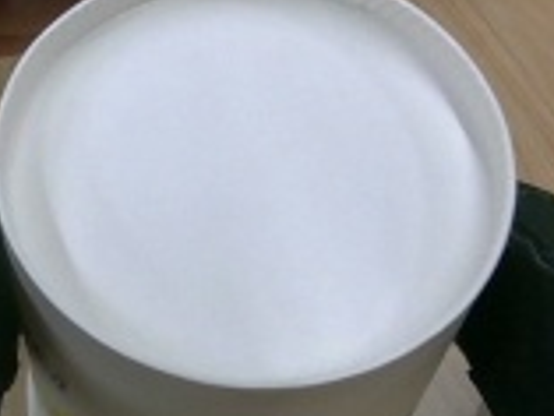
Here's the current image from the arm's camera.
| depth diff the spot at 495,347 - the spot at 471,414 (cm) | -16.9 |
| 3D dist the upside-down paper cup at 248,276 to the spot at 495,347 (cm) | 3.1 |
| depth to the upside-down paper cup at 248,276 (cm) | 7.8 |
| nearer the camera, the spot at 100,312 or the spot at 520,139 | spot at 100,312 |
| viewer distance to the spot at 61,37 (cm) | 8.8 |
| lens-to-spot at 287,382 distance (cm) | 6.9 |
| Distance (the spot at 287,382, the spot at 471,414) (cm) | 20.6 |
